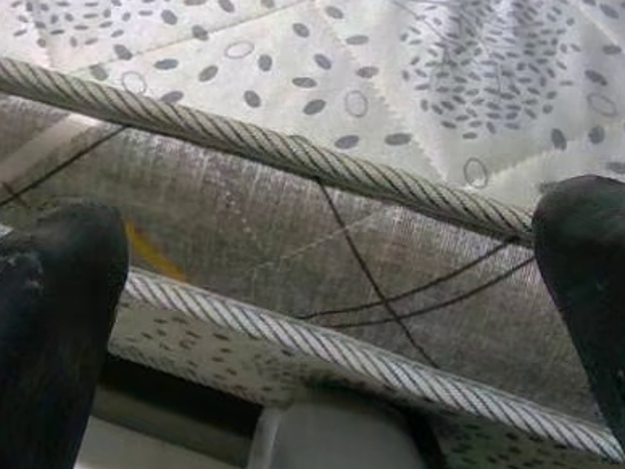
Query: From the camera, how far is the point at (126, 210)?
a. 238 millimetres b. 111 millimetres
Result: a
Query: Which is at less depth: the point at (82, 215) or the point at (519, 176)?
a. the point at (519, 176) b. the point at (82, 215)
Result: b
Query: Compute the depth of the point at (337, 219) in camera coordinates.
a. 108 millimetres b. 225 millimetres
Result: b
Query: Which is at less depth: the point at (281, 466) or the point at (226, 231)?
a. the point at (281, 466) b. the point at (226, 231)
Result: b
